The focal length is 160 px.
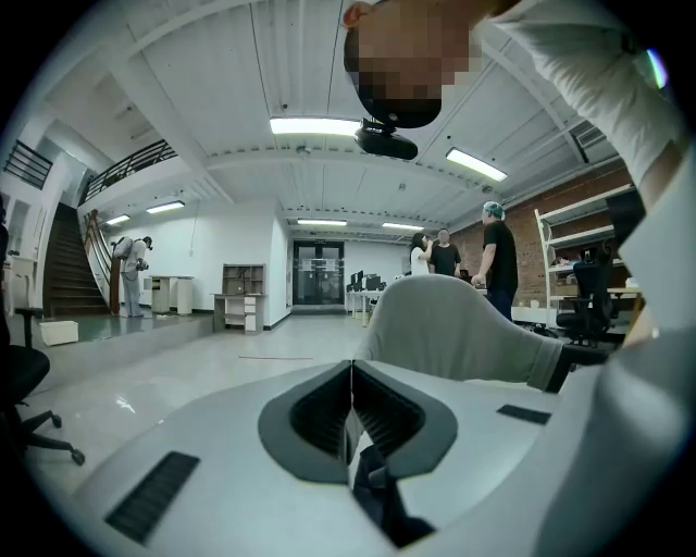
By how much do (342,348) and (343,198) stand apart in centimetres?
317.8

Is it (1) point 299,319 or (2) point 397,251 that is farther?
(2) point 397,251

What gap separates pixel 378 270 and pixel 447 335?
15.748 feet

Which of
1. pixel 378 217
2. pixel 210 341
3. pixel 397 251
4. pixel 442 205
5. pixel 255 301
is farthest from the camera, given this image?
pixel 397 251

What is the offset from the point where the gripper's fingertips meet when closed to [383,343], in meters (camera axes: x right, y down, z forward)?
(0.058, 0.067, 0.181)

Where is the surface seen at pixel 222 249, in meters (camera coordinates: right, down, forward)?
(-2.636, -0.619, 2.903)

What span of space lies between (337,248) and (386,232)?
1535mm

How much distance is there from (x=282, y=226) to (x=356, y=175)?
7.316 feet

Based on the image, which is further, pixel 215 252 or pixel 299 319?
pixel 299 319

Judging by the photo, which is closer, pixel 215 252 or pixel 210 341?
pixel 210 341

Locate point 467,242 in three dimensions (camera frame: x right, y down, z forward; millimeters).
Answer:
(3304, -1034, 3908)

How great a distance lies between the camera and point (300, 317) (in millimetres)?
4534

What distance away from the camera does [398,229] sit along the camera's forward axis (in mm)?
4684

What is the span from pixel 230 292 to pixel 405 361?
3554 millimetres

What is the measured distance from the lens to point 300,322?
3.88 metres

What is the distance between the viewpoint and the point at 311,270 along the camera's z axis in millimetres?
4644

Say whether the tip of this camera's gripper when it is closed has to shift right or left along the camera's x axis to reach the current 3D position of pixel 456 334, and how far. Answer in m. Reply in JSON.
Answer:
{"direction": "right", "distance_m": 0.245}

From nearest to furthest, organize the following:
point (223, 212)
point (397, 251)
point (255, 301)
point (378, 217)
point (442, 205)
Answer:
point (255, 301) → point (223, 212) → point (442, 205) → point (378, 217) → point (397, 251)

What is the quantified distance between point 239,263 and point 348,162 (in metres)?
2.75

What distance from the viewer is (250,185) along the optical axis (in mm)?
2769

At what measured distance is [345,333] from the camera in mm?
3048

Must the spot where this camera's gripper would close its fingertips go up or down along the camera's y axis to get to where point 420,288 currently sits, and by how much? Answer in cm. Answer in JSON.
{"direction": "up", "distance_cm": 3.0}

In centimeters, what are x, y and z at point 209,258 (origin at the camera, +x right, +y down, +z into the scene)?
(-293.4, -44.0, 282.9)

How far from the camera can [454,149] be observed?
1.54m

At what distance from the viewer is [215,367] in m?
1.29

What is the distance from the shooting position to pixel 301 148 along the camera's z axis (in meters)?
1.67

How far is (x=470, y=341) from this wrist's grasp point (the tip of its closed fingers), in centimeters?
36.2
